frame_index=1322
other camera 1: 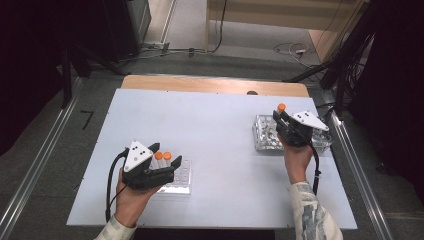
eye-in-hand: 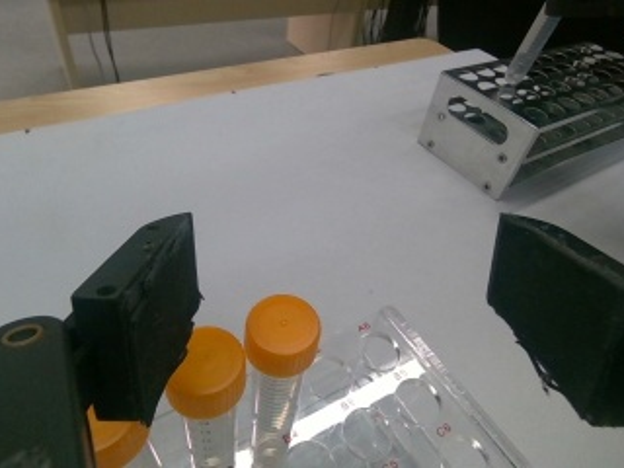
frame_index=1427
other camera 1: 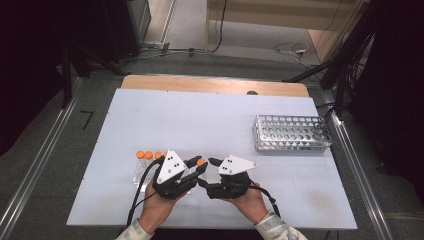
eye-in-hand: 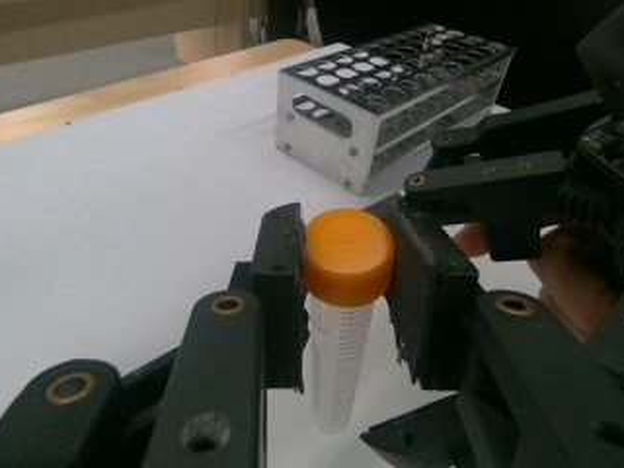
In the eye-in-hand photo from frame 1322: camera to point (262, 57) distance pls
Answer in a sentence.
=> The depth is 211.7 centimeters.
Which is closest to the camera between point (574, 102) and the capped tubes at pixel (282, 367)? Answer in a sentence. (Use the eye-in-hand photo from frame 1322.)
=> I'd say the capped tubes at pixel (282, 367).
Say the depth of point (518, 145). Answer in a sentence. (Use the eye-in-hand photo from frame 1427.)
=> The camera is 14.9 centimeters from point (518, 145).
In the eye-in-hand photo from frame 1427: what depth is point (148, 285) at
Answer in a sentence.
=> It's about 25.9 centimeters away.
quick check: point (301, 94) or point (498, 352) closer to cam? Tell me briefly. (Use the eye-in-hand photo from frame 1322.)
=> Should be point (498, 352).
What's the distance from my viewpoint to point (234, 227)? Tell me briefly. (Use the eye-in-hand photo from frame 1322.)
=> Looks like 30.6 centimeters.
